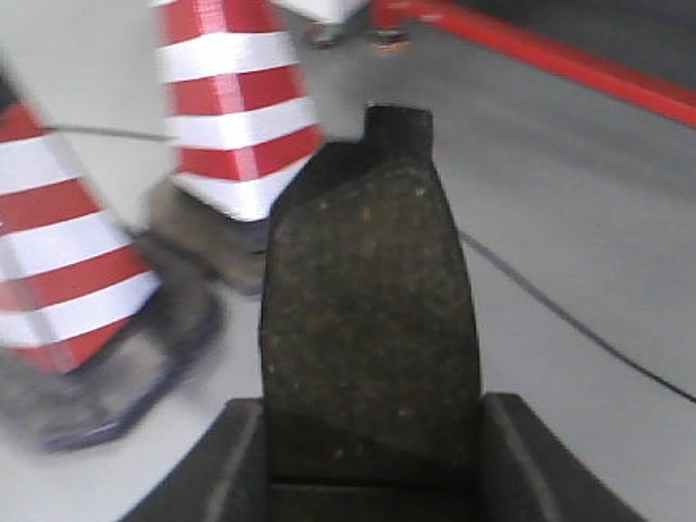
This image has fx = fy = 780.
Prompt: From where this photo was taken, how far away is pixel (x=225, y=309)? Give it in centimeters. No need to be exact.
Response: From the lens, pixel (x=225, y=309) is about 132 cm away.

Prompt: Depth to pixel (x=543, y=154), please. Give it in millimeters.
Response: The distance from the camera to pixel (x=543, y=154) is 1495 mm.

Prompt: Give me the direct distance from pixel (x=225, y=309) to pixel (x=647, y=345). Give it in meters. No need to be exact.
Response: The distance of pixel (x=225, y=309) from pixel (x=647, y=345) is about 0.66 m.

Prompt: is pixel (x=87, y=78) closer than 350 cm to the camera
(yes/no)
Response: Yes

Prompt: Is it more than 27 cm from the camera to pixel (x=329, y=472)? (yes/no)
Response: No

